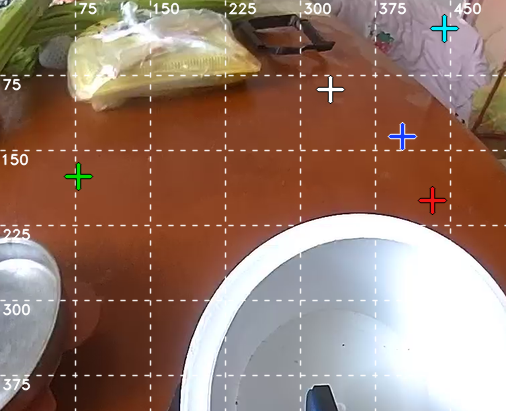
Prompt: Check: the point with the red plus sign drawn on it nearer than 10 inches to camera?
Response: no

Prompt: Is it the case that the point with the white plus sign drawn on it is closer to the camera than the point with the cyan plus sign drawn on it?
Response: yes

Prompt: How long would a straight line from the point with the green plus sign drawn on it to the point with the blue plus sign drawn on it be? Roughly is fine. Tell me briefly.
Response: I get 14 inches.

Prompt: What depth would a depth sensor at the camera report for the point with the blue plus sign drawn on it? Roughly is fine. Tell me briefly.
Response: Estimated at 18 inches.

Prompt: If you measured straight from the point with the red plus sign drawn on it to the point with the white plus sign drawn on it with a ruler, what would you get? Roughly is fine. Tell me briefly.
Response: It comes to 9 inches.

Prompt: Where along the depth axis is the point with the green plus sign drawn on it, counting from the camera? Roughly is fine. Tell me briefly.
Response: The depth is 14 inches.

